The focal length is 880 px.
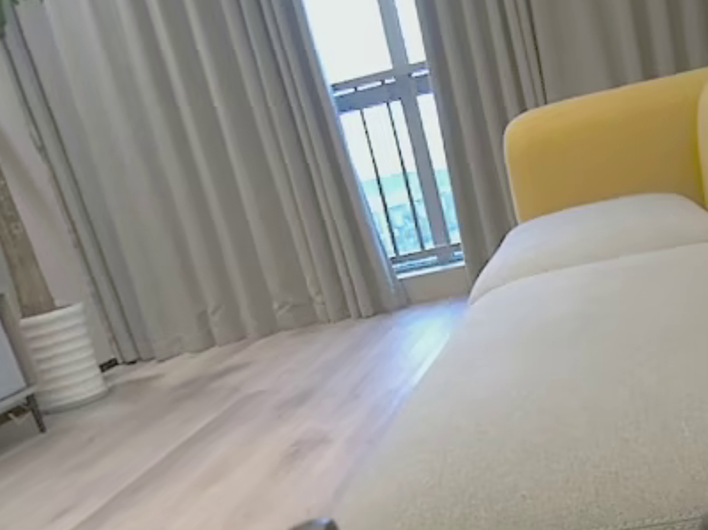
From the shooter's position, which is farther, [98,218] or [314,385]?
[98,218]

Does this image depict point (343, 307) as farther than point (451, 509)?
Yes

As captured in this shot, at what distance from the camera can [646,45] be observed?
3.539m

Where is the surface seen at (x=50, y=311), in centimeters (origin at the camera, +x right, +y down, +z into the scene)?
(-114.0, 19.5, 361.0)

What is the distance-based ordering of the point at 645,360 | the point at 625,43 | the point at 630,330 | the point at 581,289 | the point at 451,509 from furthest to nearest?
1. the point at 625,43
2. the point at 581,289
3. the point at 630,330
4. the point at 645,360
5. the point at 451,509

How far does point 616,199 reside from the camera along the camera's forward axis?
249.7 cm

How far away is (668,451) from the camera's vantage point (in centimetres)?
62.1

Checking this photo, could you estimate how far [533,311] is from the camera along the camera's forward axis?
1229 millimetres

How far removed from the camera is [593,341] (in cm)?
96.0

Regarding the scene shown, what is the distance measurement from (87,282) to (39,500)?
203.6 centimetres

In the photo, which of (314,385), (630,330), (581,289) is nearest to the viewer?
(630,330)

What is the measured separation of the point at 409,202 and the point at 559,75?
33.49 inches

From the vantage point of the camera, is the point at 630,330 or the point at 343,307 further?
the point at 343,307

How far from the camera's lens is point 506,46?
368.3 centimetres

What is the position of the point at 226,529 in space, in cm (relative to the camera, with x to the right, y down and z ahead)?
(-26.1, 52.4, 175.0)

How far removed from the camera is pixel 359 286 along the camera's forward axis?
3.971 metres

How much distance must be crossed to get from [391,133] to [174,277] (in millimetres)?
1149

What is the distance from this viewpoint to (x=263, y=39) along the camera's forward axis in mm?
3950

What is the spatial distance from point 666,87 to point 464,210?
1240 millimetres

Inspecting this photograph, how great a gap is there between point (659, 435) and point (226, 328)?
3.607 meters

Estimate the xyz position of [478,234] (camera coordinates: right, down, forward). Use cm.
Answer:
(52.7, -13.0, 381.0)

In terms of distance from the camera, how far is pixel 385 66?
400.6cm

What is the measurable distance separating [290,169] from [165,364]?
0.988 meters
